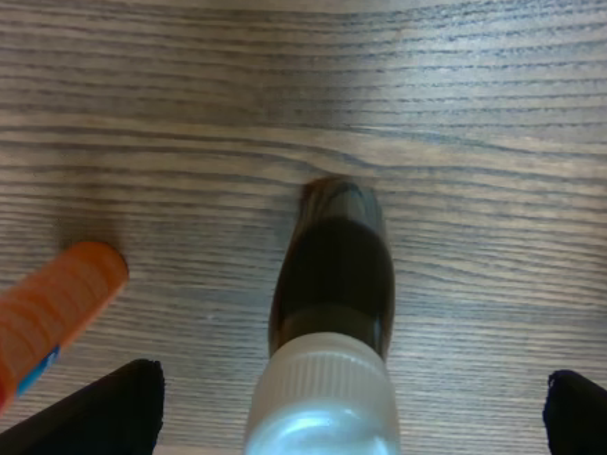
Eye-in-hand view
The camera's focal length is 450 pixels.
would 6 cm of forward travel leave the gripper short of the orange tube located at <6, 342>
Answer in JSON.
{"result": false}

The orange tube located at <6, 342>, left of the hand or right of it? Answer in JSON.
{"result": "left"}

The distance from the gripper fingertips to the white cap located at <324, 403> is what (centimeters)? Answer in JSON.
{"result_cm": 1.5}

